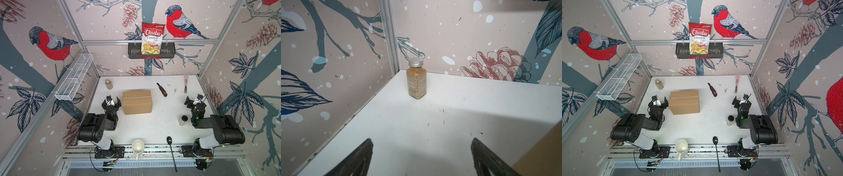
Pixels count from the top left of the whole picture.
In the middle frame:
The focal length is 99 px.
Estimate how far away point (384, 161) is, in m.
0.187
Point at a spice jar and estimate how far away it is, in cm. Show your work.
Location: (416, 80)
Edges: (406, 77), (426, 77)
Size in the image = 426 - 406 = 20 px
Real size ≈ 6.0 cm
Distance = focal length * real size / size in the image = 99 * 6.0 / 20 = 29.7 cm
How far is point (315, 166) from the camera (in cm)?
18.3
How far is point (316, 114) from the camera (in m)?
0.247
